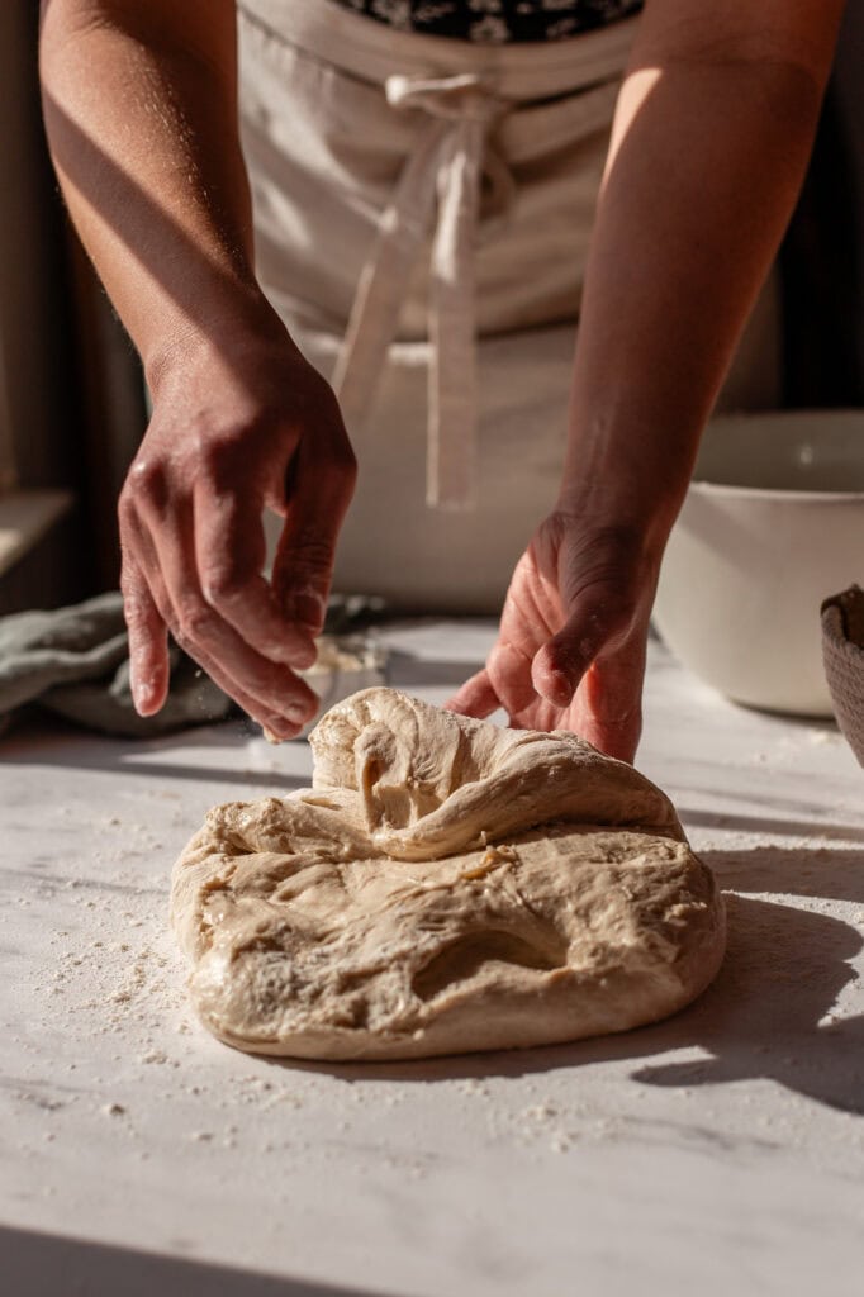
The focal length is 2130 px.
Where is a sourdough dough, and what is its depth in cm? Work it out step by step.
Location: (444, 896)
Opposite edges: (171, 907), (712, 883)
Size in the image = √((712 - 171)² + (907 - 883)²) = 542 px
Actual size ≈ 26.0 cm
Depth = focal length · actual size / size in the image = 2130 · 26.0 / 542 = 102.2 cm
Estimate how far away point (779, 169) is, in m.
1.215
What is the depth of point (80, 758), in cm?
136.0
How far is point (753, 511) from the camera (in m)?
1.317
